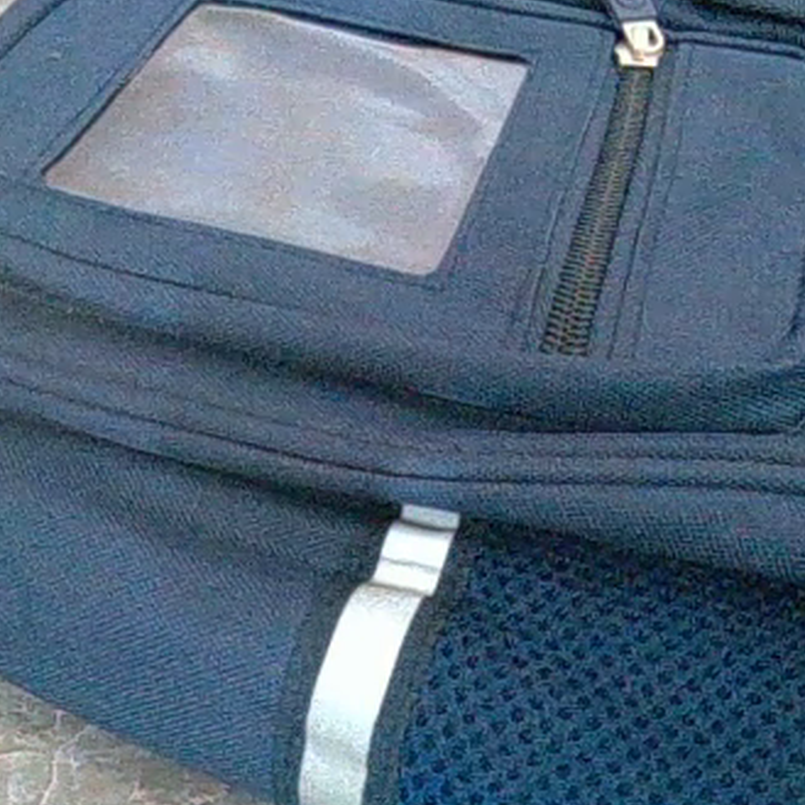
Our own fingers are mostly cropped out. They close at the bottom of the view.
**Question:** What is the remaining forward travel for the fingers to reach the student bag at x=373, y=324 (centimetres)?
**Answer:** 7.8

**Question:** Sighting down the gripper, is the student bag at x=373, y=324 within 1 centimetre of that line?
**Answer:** no

